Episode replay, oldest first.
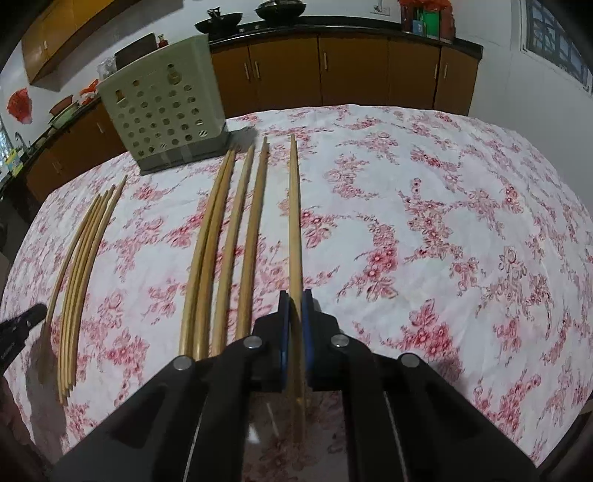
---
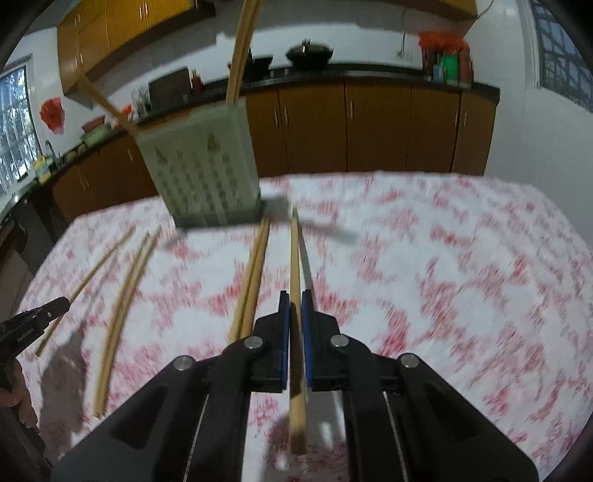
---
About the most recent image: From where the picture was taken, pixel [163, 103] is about 147.3 cm away.
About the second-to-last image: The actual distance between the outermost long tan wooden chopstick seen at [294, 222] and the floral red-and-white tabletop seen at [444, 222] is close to 12.4 cm.
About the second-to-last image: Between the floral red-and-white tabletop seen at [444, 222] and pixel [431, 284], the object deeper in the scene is the floral red-and-white tabletop seen at [444, 222].
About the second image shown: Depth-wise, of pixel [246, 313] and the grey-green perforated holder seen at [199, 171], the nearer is pixel [246, 313].
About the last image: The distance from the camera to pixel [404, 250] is 22.5 cm.
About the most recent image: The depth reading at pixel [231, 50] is 127.8 cm.
